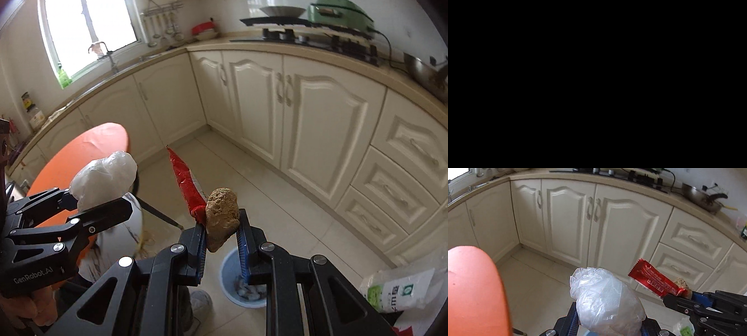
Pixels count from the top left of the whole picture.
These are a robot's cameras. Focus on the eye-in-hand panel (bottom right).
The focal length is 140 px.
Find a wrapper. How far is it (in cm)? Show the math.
Pixel: (656, 281)
Opposite edges: (653, 293), (665, 276)
Size in the image = √((665 − 653)² + (293 − 276)²) = 21 px
Physical size ≈ 2.4 cm
Distance from the camera = focal length × physical size ÷ size in the image = 140 × 2.4 ÷ 21 = 16.0 cm
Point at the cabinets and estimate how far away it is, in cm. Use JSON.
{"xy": [570, 219], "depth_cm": 84.5}
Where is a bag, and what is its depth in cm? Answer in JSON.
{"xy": [606, 305], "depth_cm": 8.7}
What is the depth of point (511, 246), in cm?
106.2
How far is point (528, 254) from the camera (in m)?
1.233
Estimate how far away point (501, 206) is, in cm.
78.0
